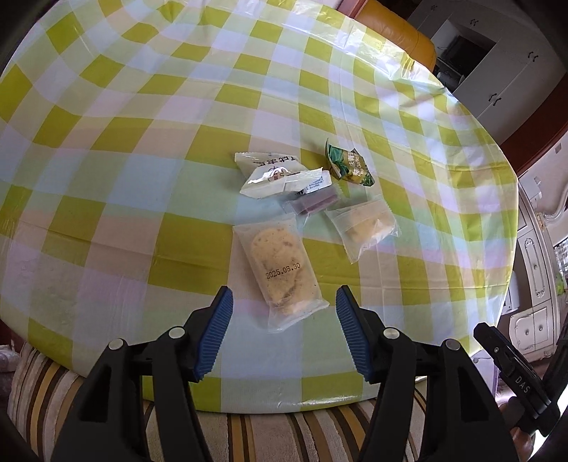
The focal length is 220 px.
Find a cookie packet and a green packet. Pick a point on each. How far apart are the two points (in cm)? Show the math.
Cookie packet: at (273, 244), depth ≈ 15.5 cm
Green packet: at (348, 164), depth ≈ 22.5 cm
Offset across the image ≈ 11.5 cm
Depth offset = 22.5 − 15.5 = 7.0 cm
Distance = √(offset across the image² + depth offset²) = √(11.5² + 7.0²) = 13.5 cm
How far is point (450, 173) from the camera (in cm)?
35.2
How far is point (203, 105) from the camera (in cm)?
21.6
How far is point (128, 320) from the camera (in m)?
0.111
